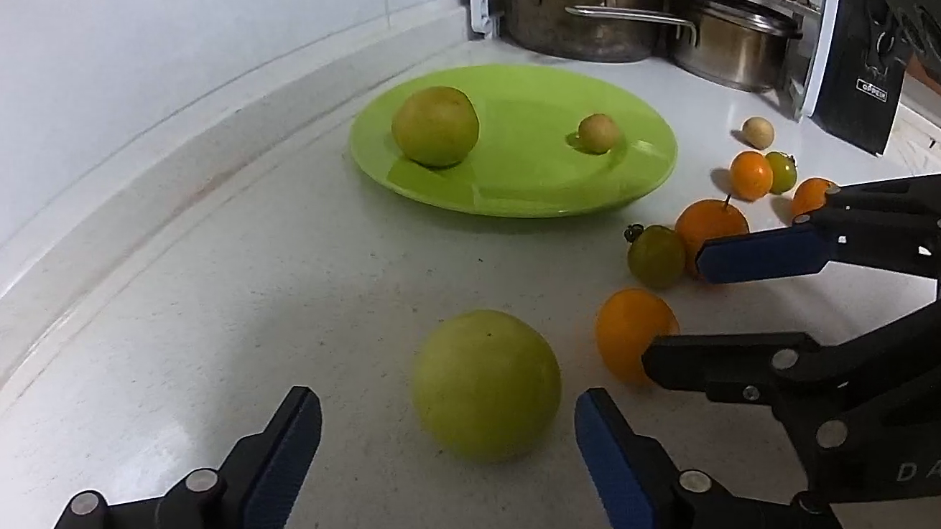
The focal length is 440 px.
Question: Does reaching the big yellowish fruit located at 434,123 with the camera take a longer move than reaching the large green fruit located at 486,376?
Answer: yes

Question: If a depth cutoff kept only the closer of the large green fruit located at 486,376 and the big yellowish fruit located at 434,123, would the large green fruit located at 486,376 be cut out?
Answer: no

